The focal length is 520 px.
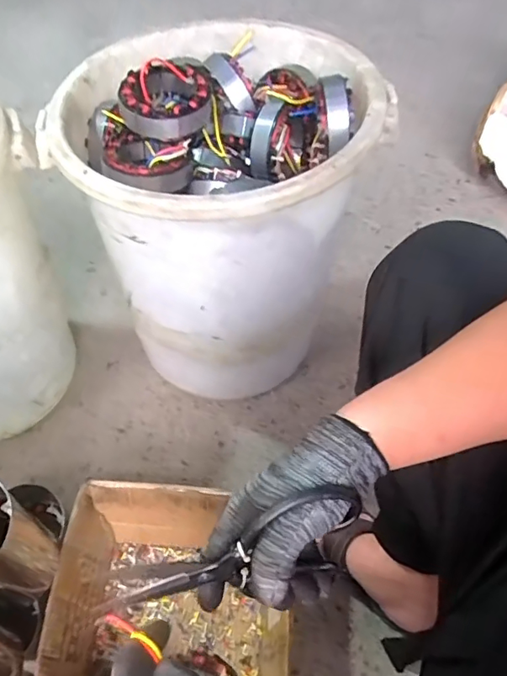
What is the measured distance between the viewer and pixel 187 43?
80.4 centimetres

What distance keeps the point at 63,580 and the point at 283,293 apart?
487mm

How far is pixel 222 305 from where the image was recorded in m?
0.71

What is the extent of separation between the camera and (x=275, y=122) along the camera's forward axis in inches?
27.40

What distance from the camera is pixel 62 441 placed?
0.90 m

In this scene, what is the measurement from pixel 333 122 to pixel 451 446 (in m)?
0.45

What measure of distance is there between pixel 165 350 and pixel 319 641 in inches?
19.70

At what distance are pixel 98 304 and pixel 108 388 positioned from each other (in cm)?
23.7

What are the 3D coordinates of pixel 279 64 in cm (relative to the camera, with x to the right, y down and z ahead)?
(3.4, -39.3, 80.7)

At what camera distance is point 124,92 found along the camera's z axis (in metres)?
0.68

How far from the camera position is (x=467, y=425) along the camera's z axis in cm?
38.4

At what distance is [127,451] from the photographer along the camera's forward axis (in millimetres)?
894

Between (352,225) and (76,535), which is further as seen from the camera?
(352,225)

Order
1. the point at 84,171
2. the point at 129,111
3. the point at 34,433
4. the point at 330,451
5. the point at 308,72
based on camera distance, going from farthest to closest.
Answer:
1. the point at 34,433
2. the point at 308,72
3. the point at 129,111
4. the point at 84,171
5. the point at 330,451

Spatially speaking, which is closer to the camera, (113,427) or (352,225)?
(113,427)

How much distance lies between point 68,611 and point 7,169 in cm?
57.6

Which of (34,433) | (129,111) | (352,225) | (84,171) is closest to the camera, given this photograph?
(84,171)

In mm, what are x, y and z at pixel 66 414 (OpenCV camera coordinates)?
(-353, 144, 930)

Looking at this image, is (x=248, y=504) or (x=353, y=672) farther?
(x=353, y=672)

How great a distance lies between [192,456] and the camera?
2.936 ft

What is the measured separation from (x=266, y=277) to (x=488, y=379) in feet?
1.15

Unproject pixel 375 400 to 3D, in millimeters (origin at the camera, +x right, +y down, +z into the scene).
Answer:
(88, 47, 384)

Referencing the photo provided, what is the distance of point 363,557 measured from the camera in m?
0.67
